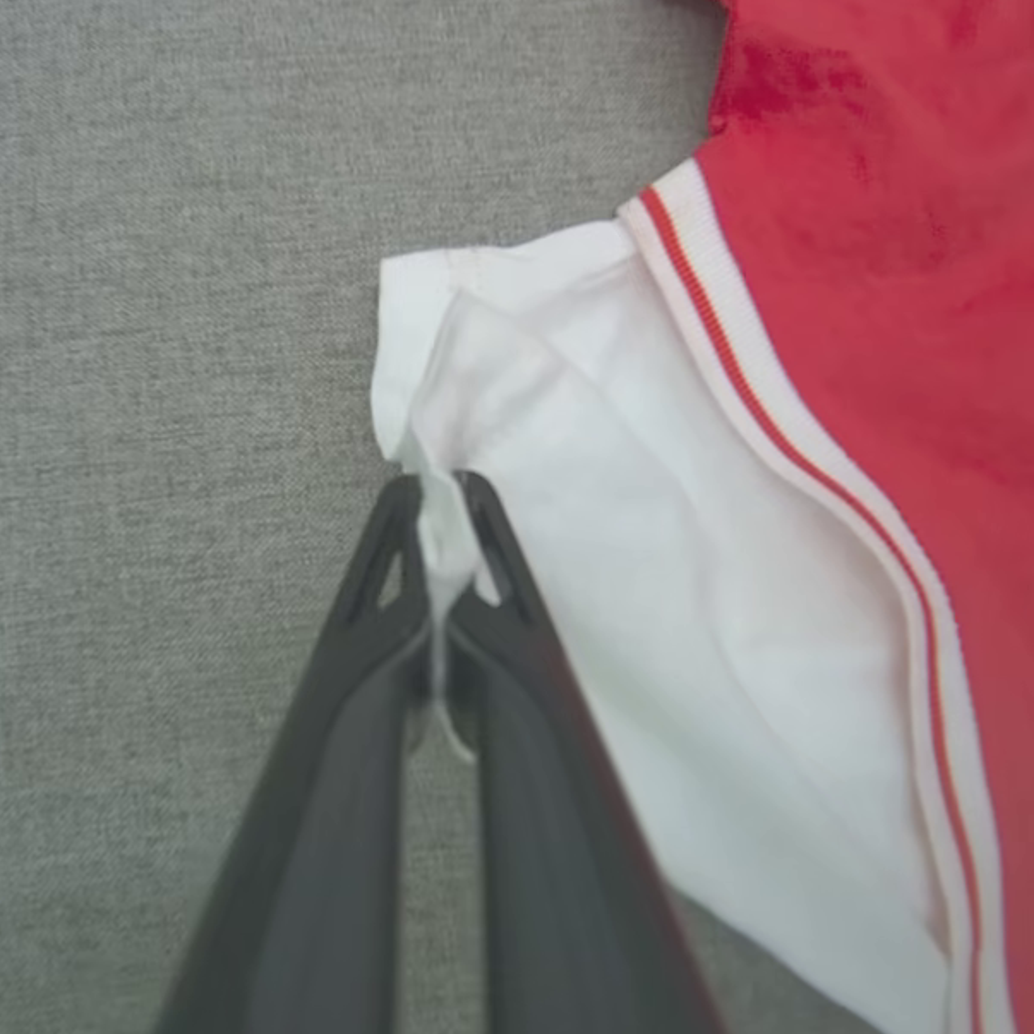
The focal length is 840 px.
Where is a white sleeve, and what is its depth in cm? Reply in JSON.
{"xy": [714, 611], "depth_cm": 14.2}
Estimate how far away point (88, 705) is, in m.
0.14
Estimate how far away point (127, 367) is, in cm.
14.8
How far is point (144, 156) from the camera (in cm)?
15.8
